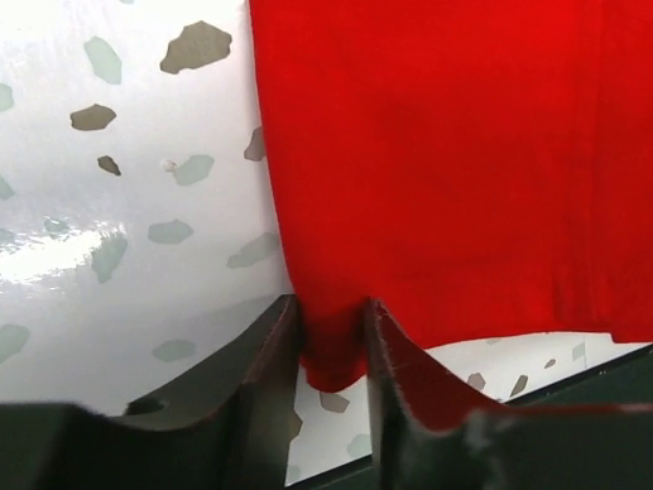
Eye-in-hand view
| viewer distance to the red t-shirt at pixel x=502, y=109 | 146 mm |
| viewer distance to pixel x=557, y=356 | 186 mm |
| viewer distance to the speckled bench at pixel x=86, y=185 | 130 mm |
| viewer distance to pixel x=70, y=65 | 121 mm |
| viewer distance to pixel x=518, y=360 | 182 mm |
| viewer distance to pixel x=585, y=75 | 151 mm |
